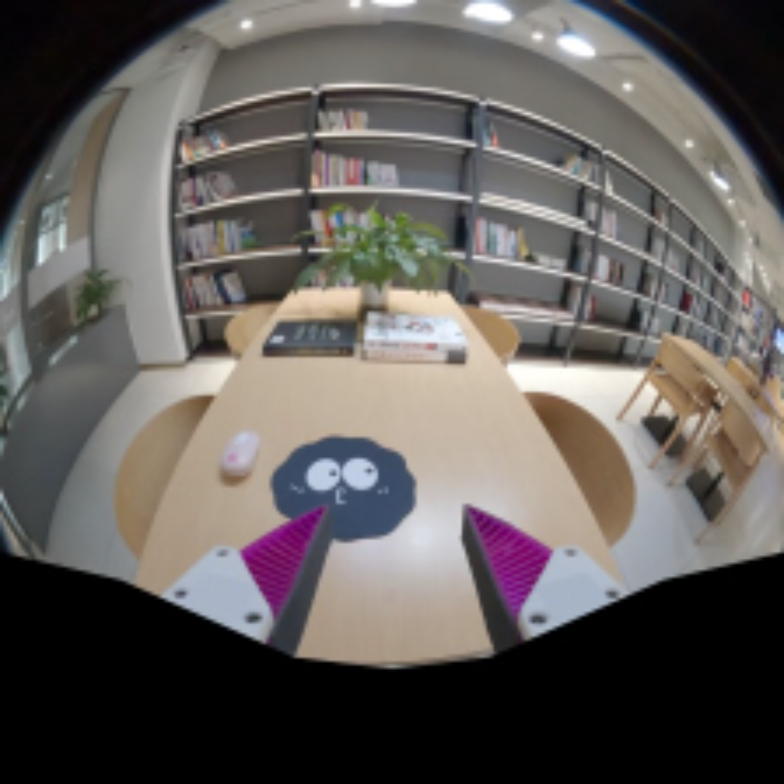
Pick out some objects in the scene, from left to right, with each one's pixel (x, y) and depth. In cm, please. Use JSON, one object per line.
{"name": "wooden chair", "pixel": [239, 334], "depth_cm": 103.5}
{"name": "black book", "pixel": [316, 337], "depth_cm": 80.0}
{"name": "dark gray mouse pad", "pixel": [365, 488], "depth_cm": 44.1}
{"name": "green potted plant", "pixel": [372, 253], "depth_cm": 77.8}
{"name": "white book", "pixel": [383, 330], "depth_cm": 80.3}
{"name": "wooden chair", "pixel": [495, 327], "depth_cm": 116.1}
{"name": "wooden chair", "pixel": [596, 460], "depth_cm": 59.8}

